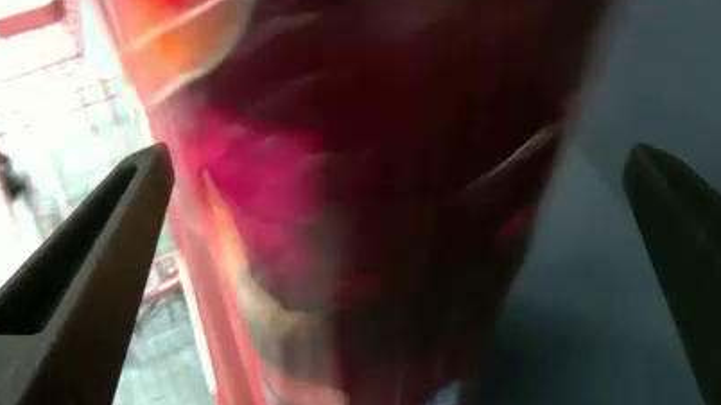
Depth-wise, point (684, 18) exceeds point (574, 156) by 59 millimeters.
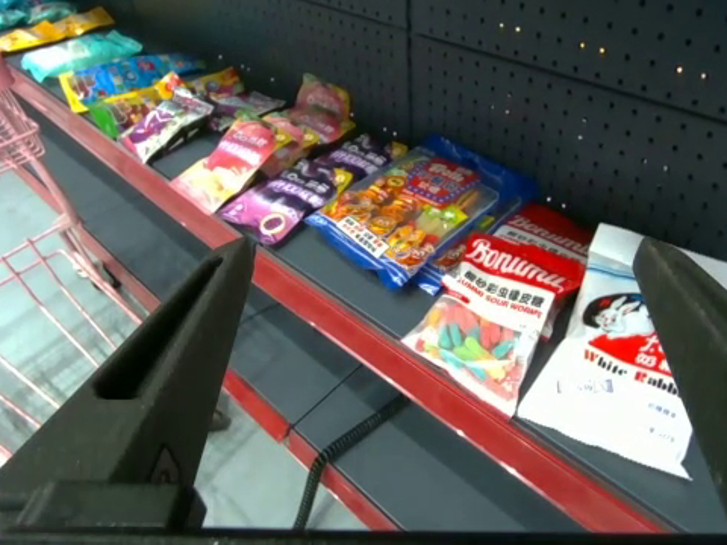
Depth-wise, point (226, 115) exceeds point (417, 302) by 325 millimeters.
